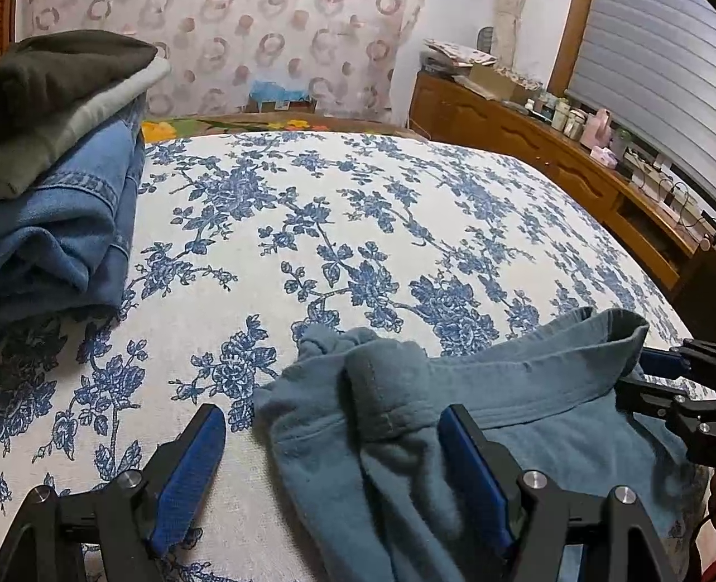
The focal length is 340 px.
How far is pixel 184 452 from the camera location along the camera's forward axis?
0.08 metres

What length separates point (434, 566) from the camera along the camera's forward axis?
0.07 metres

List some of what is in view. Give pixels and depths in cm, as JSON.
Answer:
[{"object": "blue-flowered white cover", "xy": [339, 227], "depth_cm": 22.1}, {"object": "cluttered wooden dresser", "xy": [587, 164], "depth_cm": 114.2}]

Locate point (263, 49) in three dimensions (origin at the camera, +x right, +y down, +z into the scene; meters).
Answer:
(-0.481, -1.351, 1.530)

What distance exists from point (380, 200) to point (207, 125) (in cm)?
114.7

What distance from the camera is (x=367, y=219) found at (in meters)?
0.24

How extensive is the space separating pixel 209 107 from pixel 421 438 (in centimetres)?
206.6

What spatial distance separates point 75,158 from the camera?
0.10m

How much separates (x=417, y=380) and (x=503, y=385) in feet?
0.20

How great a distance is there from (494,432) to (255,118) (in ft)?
4.58

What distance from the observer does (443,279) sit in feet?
0.67

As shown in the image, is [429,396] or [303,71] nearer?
[429,396]

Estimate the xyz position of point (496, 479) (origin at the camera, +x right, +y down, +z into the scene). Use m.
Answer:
(0.034, 0.044, 0.070)

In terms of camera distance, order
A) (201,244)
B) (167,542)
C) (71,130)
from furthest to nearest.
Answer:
(201,244) → (71,130) → (167,542)

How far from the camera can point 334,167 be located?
29.0 cm

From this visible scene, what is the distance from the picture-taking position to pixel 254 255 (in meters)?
0.18

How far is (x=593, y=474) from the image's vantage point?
0.362 ft

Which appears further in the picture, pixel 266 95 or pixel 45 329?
pixel 266 95
